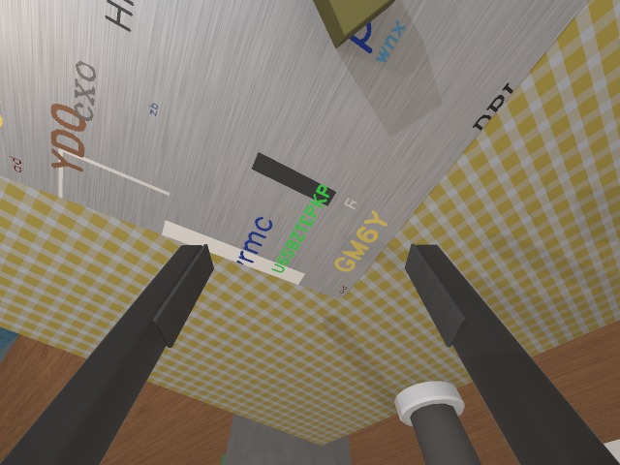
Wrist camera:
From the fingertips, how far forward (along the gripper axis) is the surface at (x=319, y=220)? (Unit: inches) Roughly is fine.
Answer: Approx. 3 in.
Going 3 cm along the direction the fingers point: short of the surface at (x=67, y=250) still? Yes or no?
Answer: yes
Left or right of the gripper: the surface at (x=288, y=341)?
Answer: Easy: left.
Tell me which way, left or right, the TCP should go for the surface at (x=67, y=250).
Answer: That's left.
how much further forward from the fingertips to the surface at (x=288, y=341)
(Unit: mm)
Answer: 68 mm ahead.
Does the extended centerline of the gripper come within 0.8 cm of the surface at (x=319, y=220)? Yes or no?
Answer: no
